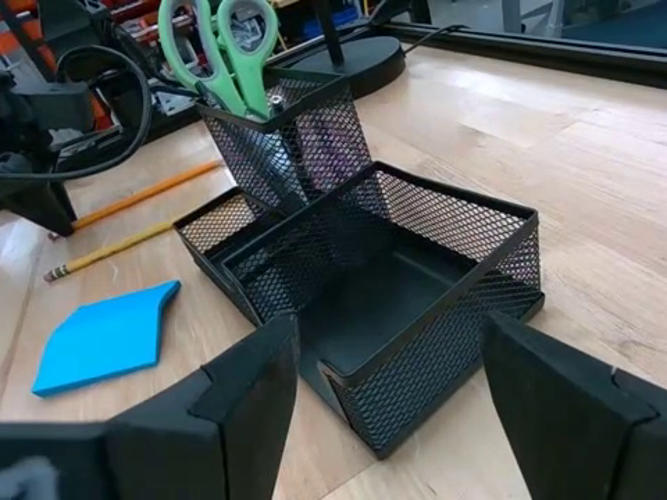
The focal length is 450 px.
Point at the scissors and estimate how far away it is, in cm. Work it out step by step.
Location: (243, 99)
Edge pixels: (167, 59), (266, 59)
Apparent span = 266 − 167 = 99 px
True span ≈ 6.0 cm
Distance from the camera = focal length × true span ÷ apparent span = 450 × 6.0 ÷ 99 = 27.3 cm
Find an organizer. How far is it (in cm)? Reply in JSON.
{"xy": [296, 153], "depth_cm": 23.0}
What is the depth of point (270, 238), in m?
0.232
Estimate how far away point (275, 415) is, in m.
0.082
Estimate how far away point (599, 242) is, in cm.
22.7
